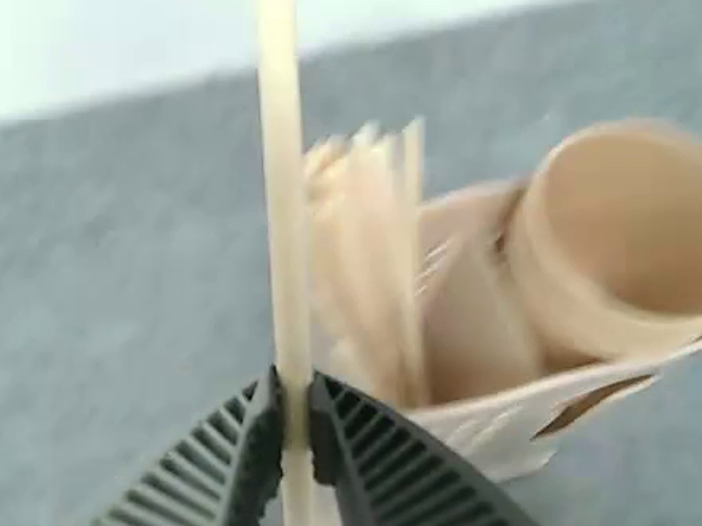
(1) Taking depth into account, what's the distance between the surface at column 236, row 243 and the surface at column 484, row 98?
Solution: 21.8 cm
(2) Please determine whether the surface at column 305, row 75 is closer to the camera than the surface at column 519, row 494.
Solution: No
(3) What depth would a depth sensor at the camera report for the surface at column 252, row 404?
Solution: 11.6 cm
